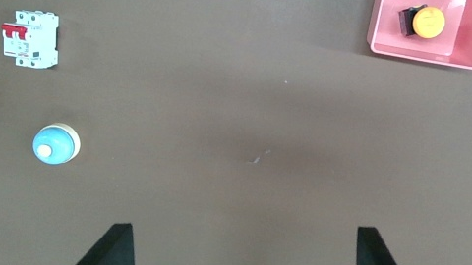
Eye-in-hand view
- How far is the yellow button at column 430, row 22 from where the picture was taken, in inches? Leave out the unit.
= 18.4
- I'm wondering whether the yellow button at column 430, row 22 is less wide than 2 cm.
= nope
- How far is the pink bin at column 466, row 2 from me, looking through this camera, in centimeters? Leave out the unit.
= 53.6
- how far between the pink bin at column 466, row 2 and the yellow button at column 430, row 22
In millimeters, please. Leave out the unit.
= 113
